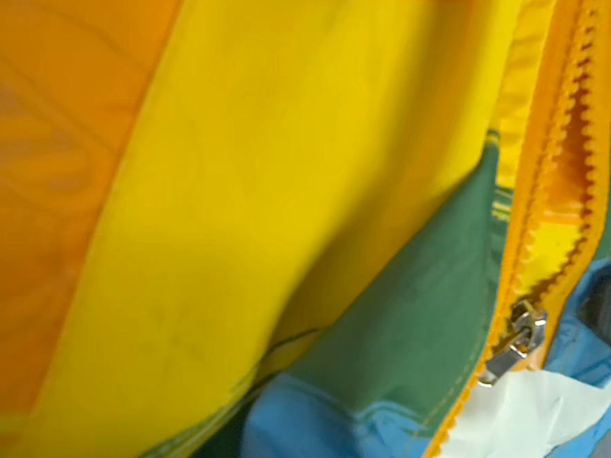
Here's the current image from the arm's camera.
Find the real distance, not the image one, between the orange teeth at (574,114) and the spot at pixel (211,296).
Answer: 9.3 cm
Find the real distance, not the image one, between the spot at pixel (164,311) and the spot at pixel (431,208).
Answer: 5.2 cm
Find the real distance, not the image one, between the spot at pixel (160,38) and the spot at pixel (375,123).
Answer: 3.8 cm
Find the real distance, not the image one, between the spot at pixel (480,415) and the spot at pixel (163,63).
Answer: 11.0 cm
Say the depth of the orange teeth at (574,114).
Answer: 10.8 cm
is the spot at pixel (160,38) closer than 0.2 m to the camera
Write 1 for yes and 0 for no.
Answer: 1
